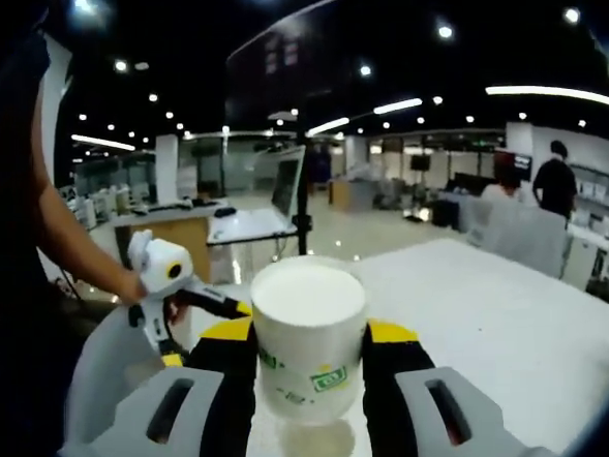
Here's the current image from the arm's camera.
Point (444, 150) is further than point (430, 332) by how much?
3.99m.
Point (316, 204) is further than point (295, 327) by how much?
5.80m.
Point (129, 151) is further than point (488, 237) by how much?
3.83m.
